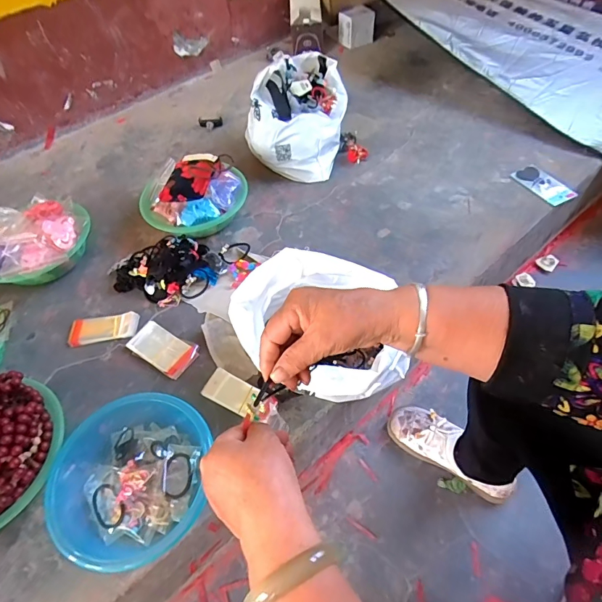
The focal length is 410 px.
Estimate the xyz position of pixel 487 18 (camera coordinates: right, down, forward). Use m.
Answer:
(0.606, -0.921, 1.321)

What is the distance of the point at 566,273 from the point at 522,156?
0.323m

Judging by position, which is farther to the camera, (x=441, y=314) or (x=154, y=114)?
(x=154, y=114)

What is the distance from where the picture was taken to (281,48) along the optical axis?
1532mm

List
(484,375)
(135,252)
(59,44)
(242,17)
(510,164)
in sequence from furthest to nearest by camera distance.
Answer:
(242,17), (59,44), (510,164), (135,252), (484,375)

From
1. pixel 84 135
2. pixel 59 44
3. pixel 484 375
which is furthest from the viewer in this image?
pixel 84 135

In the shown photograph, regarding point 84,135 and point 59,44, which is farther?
point 84,135

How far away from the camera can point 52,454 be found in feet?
1.995

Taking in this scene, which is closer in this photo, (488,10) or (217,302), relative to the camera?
(217,302)

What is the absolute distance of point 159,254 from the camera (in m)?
0.827

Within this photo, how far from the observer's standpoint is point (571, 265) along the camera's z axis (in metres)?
1.066

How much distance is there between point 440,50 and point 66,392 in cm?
138.3

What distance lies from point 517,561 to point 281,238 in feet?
2.476

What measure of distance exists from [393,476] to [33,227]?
2.906 feet

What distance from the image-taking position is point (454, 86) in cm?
129.1

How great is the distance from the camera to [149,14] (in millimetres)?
1278

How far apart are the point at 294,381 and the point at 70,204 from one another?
852 millimetres

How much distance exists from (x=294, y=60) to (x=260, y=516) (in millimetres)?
1156

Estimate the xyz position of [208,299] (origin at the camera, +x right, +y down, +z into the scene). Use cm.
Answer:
(-18.7, -0.2, 82.1)

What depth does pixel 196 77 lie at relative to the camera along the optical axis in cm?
147.6

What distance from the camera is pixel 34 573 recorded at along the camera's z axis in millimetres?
563

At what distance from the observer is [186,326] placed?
2.568 ft

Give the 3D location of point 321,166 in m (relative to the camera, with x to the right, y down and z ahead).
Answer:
(0.053, -0.343, 1.033)
